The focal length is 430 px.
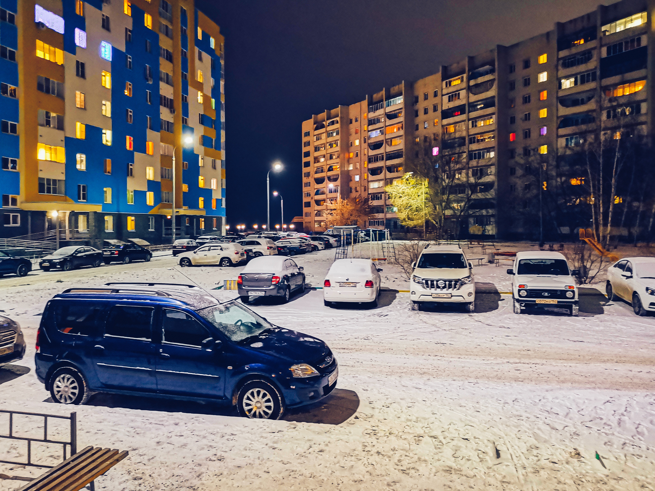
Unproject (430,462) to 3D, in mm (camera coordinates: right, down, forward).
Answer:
(1124, 2354, 4621)

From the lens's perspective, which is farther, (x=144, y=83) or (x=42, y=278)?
(x=144, y=83)

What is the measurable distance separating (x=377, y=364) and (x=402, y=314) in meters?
5.19

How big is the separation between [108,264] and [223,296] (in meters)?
17.4

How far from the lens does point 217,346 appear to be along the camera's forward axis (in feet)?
19.2

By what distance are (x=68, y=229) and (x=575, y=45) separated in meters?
68.4

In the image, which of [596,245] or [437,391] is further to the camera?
[596,245]

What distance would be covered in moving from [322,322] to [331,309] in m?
1.82

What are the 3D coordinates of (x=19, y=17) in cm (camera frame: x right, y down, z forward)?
(-2591, -1921, 3581)

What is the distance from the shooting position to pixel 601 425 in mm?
5570

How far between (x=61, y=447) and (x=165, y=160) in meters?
52.3

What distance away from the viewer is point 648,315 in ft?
40.6

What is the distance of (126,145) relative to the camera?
4678 cm

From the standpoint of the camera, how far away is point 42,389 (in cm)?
716

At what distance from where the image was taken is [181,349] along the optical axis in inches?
234

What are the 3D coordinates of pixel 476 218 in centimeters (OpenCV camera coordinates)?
(2430, -446, 6944)

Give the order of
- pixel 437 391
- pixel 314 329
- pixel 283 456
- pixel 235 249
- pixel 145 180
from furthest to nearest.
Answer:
pixel 145 180, pixel 235 249, pixel 314 329, pixel 437 391, pixel 283 456

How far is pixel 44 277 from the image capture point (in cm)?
2245

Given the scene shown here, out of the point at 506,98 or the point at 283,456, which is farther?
the point at 506,98

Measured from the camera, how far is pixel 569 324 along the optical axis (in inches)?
460

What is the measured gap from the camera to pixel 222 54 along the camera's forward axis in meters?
67.0

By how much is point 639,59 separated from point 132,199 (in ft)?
211

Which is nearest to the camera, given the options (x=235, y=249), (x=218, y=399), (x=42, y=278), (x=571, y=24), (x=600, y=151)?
(x=218, y=399)
